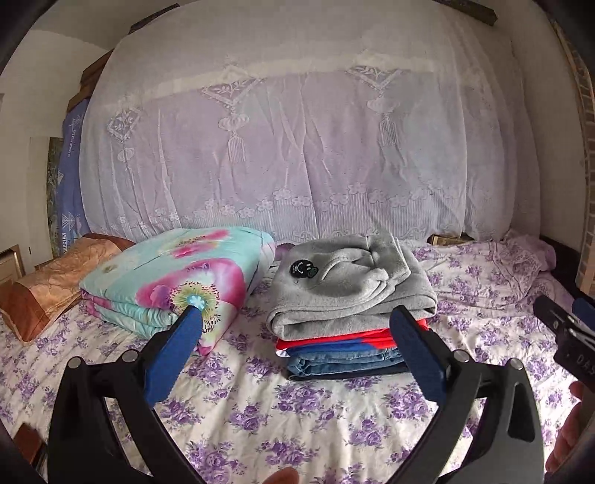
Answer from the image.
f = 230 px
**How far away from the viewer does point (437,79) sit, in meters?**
0.460

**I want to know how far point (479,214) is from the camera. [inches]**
20.4

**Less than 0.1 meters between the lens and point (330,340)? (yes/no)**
No.

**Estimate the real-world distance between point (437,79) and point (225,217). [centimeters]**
81.4

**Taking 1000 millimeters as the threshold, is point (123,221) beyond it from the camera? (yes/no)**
No.

